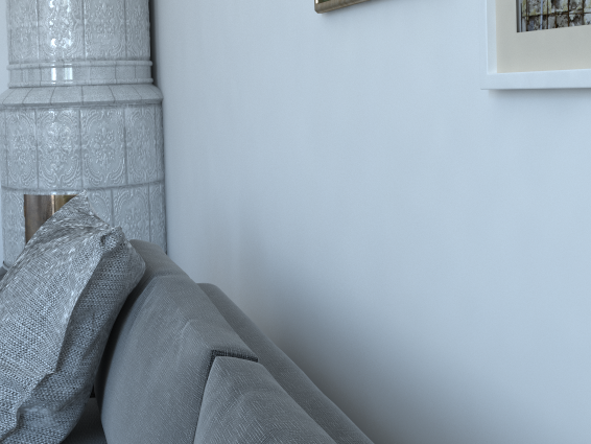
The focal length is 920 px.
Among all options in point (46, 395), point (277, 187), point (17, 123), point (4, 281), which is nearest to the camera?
point (46, 395)

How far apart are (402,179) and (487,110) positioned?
0.98ft

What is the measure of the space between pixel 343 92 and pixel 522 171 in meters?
0.63

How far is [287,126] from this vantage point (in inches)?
81.5

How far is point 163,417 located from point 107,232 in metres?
0.40

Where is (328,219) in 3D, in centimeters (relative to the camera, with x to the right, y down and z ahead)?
(6, -1, 185)

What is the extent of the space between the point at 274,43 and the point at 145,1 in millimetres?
1785

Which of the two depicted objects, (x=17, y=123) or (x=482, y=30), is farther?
(x=17, y=123)

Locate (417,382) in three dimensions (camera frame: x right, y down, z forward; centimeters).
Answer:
(19, 25, 150)

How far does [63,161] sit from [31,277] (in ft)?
6.12

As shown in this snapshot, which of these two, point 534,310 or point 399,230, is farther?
point 399,230

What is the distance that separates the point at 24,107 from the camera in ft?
11.6

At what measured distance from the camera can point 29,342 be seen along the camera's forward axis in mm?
1687

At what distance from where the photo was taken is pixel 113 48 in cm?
358

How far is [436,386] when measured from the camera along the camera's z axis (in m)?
1.43

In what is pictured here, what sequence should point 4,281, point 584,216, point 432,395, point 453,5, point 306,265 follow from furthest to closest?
point 306,265 > point 4,281 > point 432,395 > point 453,5 > point 584,216

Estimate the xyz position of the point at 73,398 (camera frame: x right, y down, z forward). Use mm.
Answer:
(-411, 325, 1719)

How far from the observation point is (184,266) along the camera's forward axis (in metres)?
3.52

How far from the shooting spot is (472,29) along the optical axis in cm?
122

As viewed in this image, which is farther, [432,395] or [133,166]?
[133,166]

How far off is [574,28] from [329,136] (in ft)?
2.77

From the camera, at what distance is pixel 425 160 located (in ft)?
4.58

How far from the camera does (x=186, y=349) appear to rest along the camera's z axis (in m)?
1.38
